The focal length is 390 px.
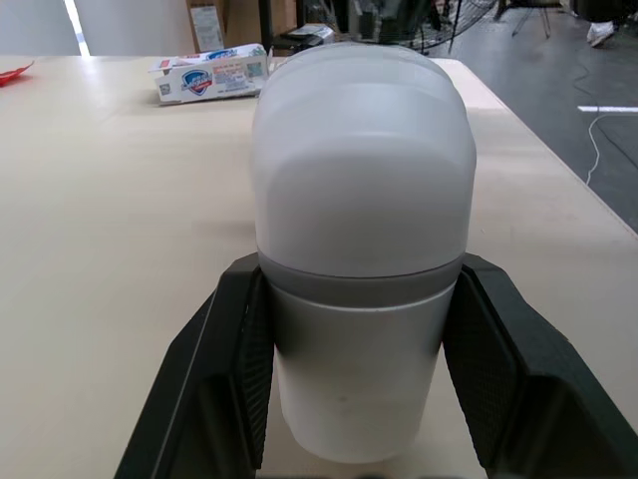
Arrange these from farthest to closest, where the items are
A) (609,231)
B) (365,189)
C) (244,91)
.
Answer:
(244,91), (609,231), (365,189)

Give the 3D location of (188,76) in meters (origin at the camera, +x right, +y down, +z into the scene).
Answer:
(-0.126, -0.156, 0.373)

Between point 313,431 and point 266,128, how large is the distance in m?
0.070

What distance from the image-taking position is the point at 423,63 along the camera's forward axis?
0.248 feet

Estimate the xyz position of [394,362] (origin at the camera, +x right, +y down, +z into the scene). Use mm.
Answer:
(15, 25, 79)

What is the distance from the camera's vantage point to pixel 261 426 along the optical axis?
0.236 feet

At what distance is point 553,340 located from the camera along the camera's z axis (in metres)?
0.061

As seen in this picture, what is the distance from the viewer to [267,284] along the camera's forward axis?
0.256 feet

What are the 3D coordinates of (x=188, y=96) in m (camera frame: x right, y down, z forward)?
(-0.129, -0.139, 0.380)

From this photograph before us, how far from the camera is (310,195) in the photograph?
2.54 inches

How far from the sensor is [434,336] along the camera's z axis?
81 mm

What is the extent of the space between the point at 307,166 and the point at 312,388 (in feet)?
0.163

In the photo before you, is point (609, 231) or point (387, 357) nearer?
point (387, 357)

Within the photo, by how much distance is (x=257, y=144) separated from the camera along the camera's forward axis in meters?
0.070

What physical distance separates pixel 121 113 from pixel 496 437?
395mm

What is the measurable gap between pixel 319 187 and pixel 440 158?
2.0 centimetres

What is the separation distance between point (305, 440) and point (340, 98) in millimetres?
80

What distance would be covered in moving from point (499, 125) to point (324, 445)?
1.087 ft

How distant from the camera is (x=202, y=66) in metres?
0.373

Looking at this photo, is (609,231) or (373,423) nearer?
(373,423)

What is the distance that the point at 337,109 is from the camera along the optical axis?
6.6 centimetres

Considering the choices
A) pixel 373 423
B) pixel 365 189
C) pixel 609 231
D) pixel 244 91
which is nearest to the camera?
pixel 365 189

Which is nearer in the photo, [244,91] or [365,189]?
[365,189]
